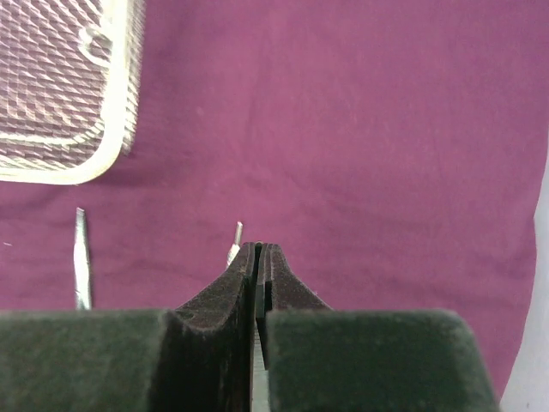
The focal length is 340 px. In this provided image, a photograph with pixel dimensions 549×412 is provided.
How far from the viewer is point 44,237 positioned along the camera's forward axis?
0.713 feet

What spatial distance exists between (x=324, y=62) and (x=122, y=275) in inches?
8.12

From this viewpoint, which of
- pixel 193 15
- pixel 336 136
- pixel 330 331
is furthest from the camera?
pixel 336 136

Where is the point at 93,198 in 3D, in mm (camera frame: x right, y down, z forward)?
(-120, -6, 220)

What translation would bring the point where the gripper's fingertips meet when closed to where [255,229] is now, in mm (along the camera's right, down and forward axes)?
(-8, -2, 97)

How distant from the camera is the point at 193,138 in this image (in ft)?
0.75

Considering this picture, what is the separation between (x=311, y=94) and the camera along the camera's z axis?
0.792 feet

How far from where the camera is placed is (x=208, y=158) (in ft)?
0.76

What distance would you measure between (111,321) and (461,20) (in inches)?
12.43

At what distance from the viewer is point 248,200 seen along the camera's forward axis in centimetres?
24.2

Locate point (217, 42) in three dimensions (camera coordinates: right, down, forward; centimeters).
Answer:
(-3.9, -11.0, 22.4)

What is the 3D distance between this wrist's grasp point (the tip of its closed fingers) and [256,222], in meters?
0.10

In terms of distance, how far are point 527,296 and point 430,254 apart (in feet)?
0.36

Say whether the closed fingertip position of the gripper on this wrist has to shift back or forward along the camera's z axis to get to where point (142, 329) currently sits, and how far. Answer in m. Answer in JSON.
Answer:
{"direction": "back", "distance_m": 0.116}

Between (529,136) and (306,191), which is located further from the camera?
(529,136)

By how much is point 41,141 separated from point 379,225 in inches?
9.48

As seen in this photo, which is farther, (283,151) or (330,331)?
(283,151)

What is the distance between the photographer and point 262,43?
0.753 ft

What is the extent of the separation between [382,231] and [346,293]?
57 mm

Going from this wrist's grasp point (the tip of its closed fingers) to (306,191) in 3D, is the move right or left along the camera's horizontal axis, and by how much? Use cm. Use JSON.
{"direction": "right", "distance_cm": 2.9}

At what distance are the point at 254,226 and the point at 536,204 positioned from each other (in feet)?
0.83

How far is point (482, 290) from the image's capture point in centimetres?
29.0

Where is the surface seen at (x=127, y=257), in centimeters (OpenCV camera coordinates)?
(-10.2, 3.4, 23.0)

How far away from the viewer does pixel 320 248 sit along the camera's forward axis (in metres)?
0.26

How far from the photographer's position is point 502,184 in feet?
0.93

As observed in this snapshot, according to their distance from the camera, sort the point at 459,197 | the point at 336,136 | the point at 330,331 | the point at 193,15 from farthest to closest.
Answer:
the point at 459,197, the point at 336,136, the point at 193,15, the point at 330,331
